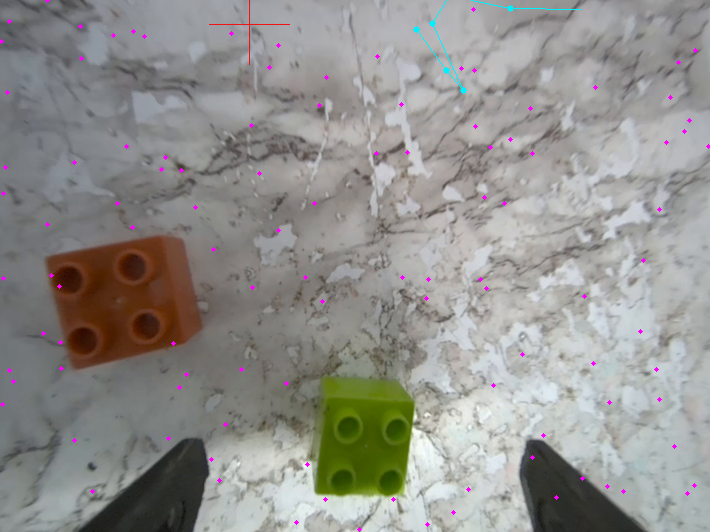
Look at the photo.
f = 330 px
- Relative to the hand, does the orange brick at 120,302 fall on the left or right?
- left
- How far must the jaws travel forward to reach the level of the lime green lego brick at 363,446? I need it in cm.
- 1.0 centimeters
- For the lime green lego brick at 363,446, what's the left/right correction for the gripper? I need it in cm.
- 0.2 centimeters to the right
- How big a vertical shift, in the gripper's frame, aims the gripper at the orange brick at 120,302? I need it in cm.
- 3.5 centimeters up
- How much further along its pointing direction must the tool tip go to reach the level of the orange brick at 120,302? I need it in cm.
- 2.0 centimeters
